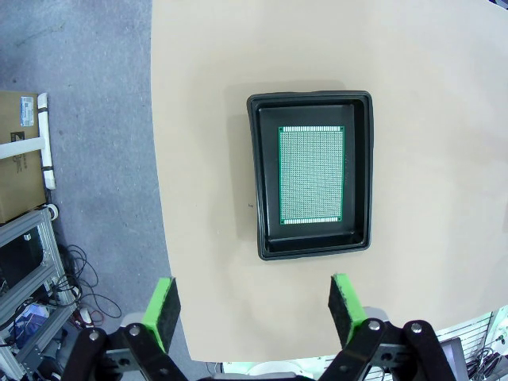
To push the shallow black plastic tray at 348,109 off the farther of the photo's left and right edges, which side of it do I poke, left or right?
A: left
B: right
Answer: B: right
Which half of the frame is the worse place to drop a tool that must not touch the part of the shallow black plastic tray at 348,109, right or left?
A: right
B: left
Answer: A: right
